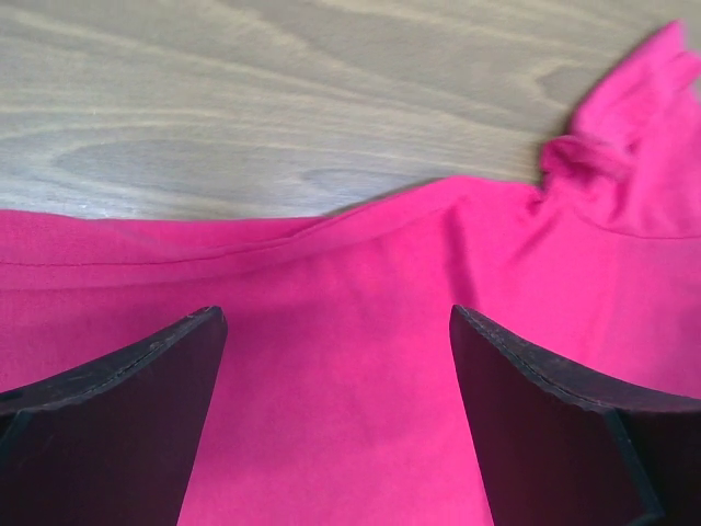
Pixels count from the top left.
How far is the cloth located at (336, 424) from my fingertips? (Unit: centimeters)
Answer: I'd put it at 7.9 centimeters.
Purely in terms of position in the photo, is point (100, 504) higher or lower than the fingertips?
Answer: In the photo, point (100, 504) appears lower than the fingertips.
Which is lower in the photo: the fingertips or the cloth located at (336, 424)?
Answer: In the photo, the cloth located at (336, 424) appears lower than the fingertips.
